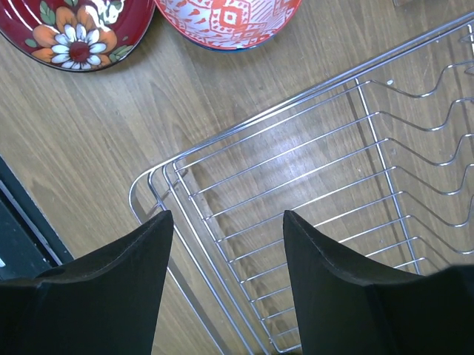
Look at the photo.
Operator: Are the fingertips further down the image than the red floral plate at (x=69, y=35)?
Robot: Yes.
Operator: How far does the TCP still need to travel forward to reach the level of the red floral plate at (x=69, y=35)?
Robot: About 19.1 centimetres, forward only.
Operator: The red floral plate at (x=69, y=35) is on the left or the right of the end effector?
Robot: Left, I think.
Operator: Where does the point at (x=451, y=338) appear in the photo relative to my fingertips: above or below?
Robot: In the photo, the point at (x=451, y=338) is below the fingertips.
